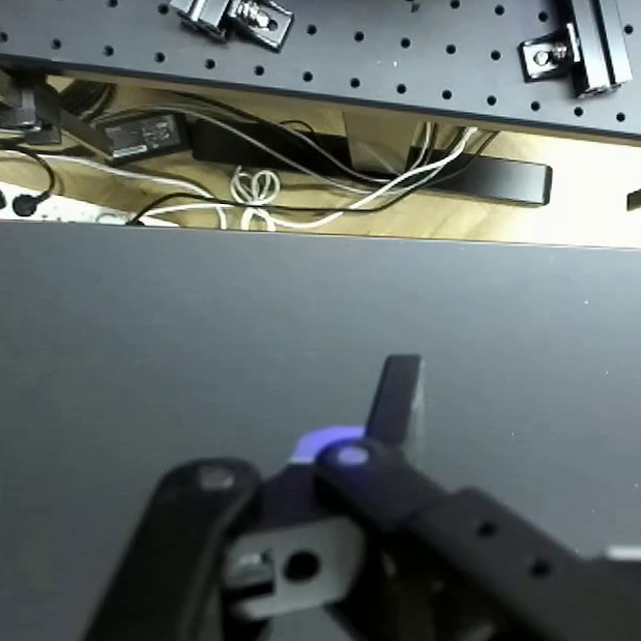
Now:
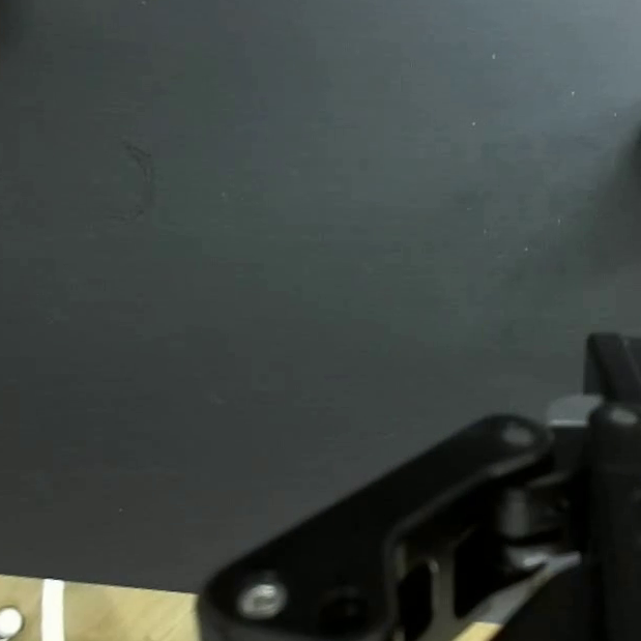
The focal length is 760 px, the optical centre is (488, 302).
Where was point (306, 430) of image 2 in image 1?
out of view
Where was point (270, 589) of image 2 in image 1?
on the gripper
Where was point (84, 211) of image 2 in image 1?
out of view
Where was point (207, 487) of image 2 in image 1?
out of view
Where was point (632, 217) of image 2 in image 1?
out of view
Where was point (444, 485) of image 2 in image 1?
on the gripper
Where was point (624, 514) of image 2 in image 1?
on the gripper
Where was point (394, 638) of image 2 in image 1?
on the gripper
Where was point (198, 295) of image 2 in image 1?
out of view
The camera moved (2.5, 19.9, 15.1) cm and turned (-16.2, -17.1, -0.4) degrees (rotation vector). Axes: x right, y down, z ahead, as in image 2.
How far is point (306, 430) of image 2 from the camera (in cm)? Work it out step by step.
Match in image 1: out of view, so can't triangulate
Depth: about 57.5 cm
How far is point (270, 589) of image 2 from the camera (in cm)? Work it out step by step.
Match in image 1: it moves with the camera, so can't triangulate
Depth: about 8.7 cm
